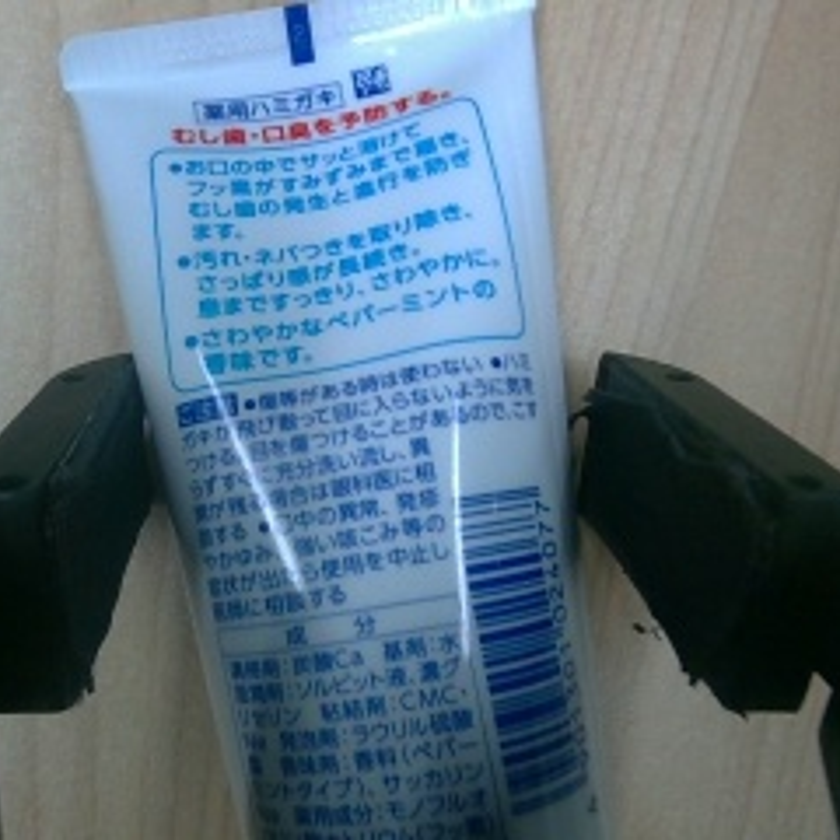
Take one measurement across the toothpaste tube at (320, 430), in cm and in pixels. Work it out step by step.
Real span ≈ 4.7 cm
Endpoints: (159, 444), (563, 410)
Span in pixels = √((563 − 159)² + (444 − 410)²) = 405 px
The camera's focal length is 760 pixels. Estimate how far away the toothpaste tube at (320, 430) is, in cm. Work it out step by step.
Depth = focal length × real span / span in pixels = 760 × 4.7 / 405 = 8.8 cm
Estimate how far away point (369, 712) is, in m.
0.081
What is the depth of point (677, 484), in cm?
7.7
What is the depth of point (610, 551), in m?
0.091
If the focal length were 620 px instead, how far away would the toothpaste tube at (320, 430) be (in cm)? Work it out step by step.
Depth = focal length × real span / span in pixels = 620 × 4.7 / 405 = 7.2 cm
